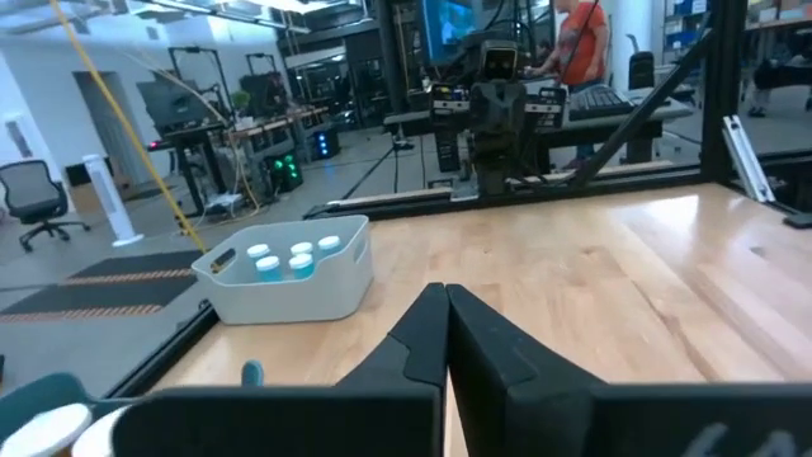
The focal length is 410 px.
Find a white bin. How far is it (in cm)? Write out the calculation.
Location: (322, 297)
Endpoints: (201, 281), (371, 265)
Apparent span = √((371 − 201)² + (281 − 265)²) = 171 px
Real span ≈ 19.8 cm
Distance = focal length × real span / apparent span = 410 × 19.8 / 171 = 47.5 cm
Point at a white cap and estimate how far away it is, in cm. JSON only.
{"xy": [52, 430], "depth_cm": 25.9}
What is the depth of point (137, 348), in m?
2.102
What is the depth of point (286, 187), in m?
4.380
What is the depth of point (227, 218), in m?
3.982
